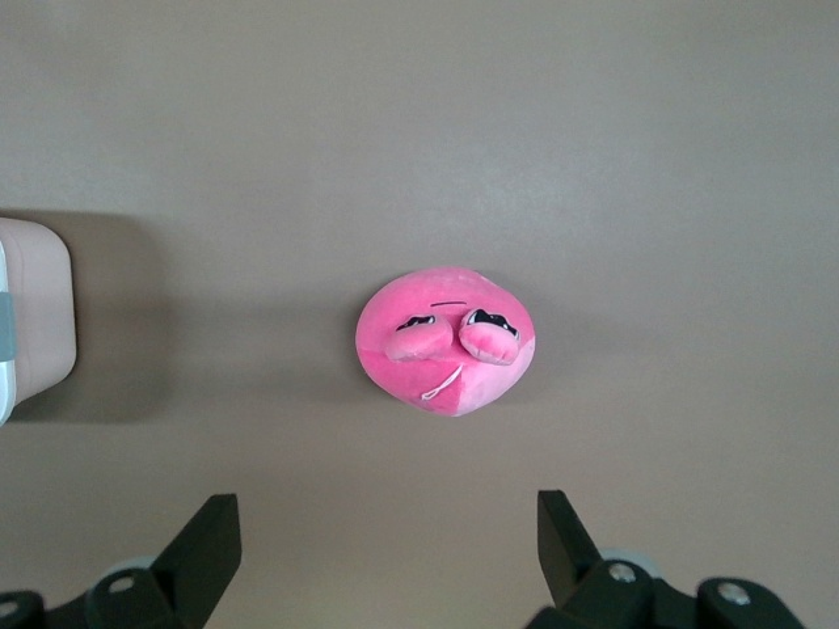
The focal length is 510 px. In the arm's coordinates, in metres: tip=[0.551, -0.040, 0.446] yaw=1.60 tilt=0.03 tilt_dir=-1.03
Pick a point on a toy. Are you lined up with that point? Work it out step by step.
Toy: at (443, 337)
Going straight down, the gripper lands at: (415, 346)
Gap right in the image: about 0.024 m
Gap up in the image: about 0.007 m
Image right, in the arm's axes = (cos(yaw), sin(yaw)) = (cos(1.60), sin(1.60)) = (-0.029, 1.000)
Image up, in the arm's axes = (-sin(yaw), cos(yaw)) = (-1.000, -0.029)
Move = gap right * image right + gap up * image up = 0.024 * (-0.029, 1.000) + 0.007 * (-1.000, -0.029) = (-0.008, 0.024) m
Goal = tip + move = (0.551, -0.040) + (-0.008, 0.024) = (0.543, -0.016) m
Distance to move = sqrt((-0.008)^2 + 0.024^2) = 0.025 m
Lined up (within 0.02 m)? 0.025 >= 0.02, so no
